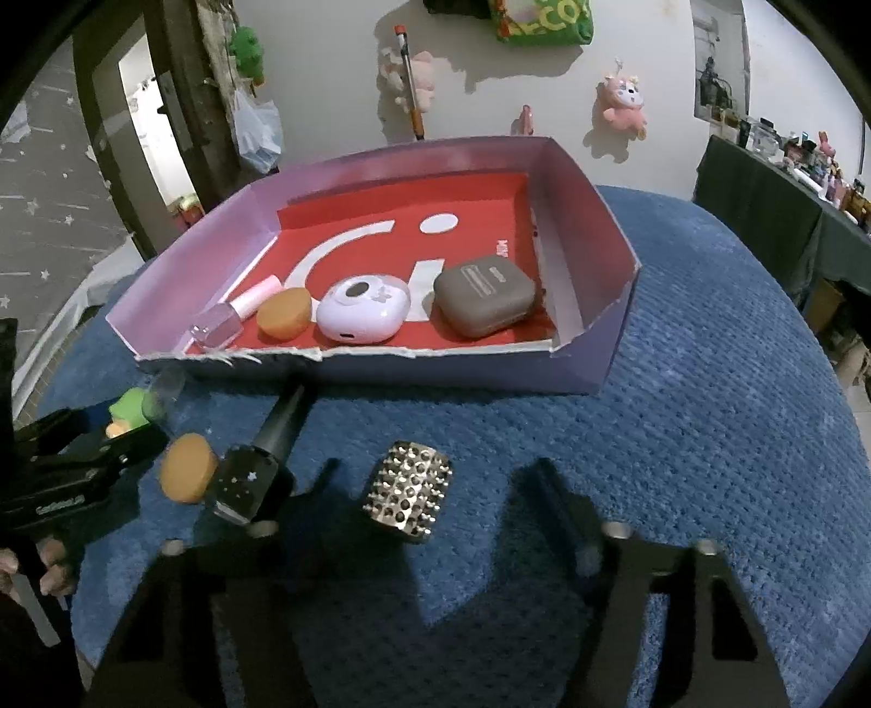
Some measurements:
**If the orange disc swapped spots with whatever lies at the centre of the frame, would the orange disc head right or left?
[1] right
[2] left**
1

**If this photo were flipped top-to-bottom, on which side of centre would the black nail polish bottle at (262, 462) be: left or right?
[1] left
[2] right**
1

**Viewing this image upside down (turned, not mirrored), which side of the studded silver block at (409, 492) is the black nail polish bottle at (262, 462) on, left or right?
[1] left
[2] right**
2

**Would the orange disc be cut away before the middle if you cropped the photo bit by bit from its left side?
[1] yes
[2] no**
1

